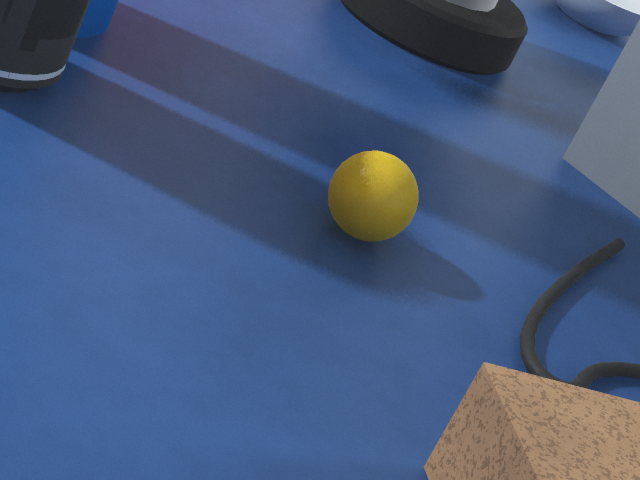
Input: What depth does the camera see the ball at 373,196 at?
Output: About 70.1cm.
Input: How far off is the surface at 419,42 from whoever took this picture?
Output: About 99.4cm.
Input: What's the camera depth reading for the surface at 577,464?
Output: About 52.2cm.
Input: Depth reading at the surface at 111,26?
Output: About 82.5cm.
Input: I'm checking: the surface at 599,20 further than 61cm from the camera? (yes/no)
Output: Yes.
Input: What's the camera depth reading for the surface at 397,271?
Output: About 71.6cm.
